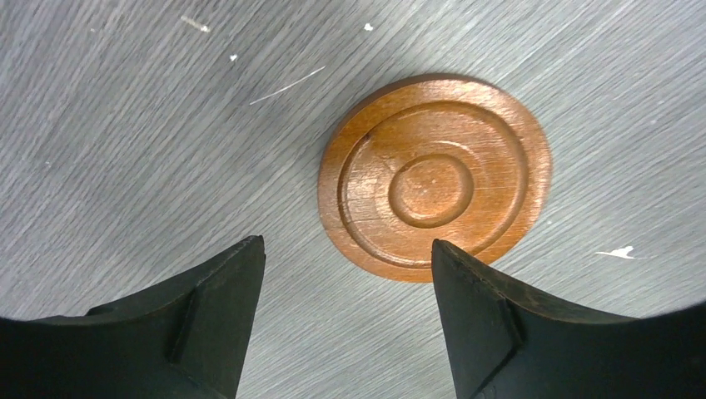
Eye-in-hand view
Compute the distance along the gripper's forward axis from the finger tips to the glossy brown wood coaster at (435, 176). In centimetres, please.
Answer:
I'd say 3.6 centimeters.
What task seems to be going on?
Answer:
gripper reaching for a coaster
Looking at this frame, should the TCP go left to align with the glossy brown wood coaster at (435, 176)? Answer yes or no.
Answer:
no
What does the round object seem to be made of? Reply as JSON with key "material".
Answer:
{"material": "wood"}
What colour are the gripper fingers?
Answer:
black
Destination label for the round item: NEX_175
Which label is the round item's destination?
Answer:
NEX_175
